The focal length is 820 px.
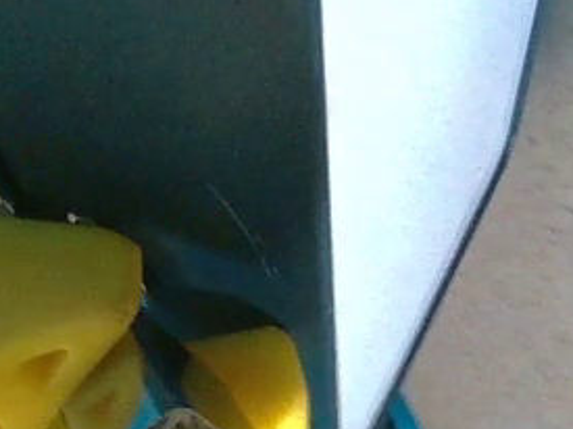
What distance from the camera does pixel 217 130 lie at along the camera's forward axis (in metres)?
0.093

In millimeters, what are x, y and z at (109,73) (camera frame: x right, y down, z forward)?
(-21, -16, 94)

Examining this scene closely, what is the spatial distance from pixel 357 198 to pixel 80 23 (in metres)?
0.041

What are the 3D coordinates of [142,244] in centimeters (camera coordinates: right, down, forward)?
(-2.2, 0.5, 12.1)

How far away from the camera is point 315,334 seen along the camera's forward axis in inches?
4.76

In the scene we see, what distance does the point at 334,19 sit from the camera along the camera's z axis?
0.256ft

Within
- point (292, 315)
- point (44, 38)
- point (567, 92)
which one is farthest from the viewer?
point (567, 92)

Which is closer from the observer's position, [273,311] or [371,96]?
[371,96]

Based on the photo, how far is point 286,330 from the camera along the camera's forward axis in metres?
0.122

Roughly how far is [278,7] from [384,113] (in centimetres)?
3.4

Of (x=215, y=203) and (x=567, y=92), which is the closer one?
(x=215, y=203)

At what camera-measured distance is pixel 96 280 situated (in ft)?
0.330

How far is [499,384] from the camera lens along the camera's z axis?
415 mm

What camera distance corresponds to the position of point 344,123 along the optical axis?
9.1 centimetres

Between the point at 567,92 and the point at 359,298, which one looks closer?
the point at 359,298

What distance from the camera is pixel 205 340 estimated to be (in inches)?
4.81

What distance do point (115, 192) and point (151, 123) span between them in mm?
19

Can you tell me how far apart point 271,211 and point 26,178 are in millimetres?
44

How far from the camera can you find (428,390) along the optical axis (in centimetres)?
52.5

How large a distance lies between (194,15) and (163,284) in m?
0.055

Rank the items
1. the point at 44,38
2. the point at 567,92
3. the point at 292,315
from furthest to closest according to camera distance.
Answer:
the point at 567,92, the point at 292,315, the point at 44,38

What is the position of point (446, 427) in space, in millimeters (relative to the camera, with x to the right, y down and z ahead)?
(101, 135, 523)
